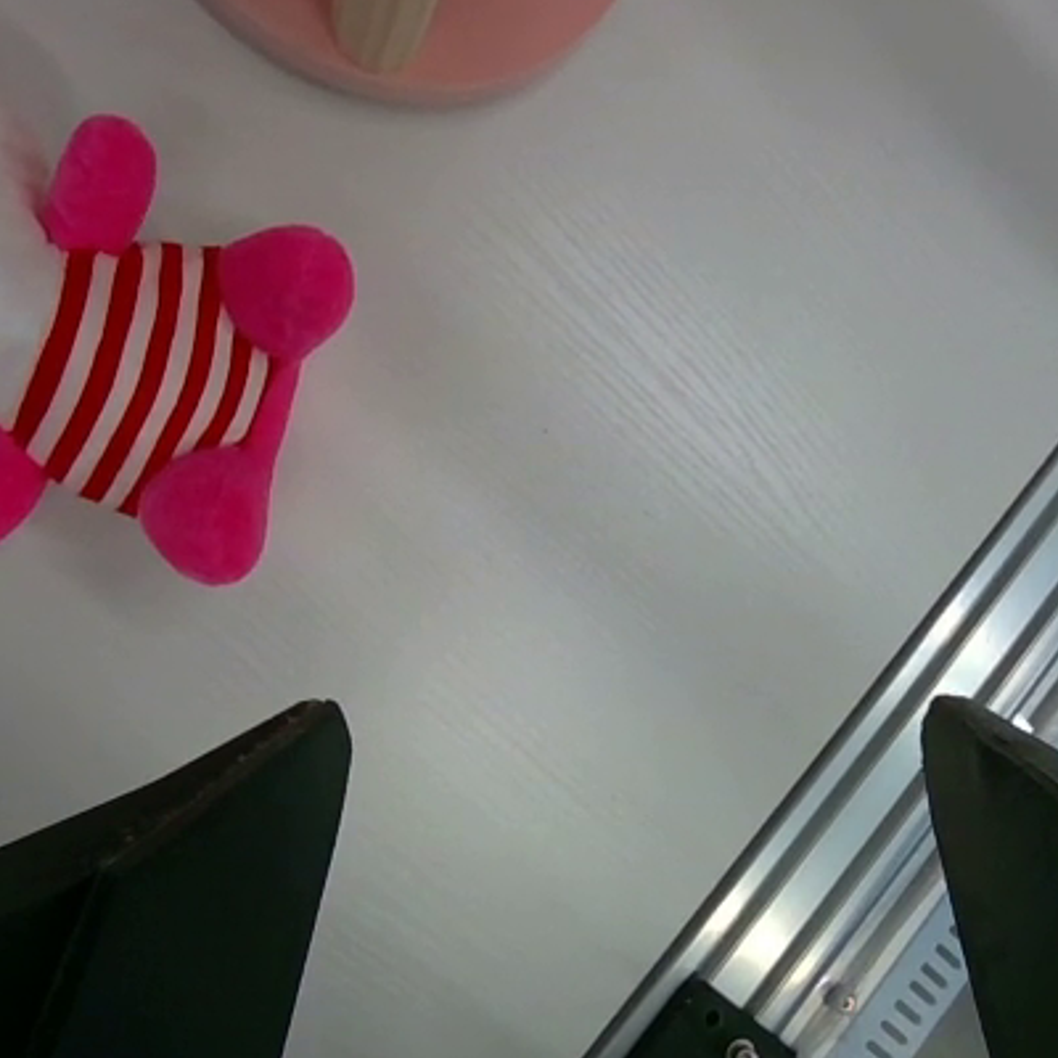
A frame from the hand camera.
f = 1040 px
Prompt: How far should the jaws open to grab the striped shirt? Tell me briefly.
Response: Close to 5.9 cm.

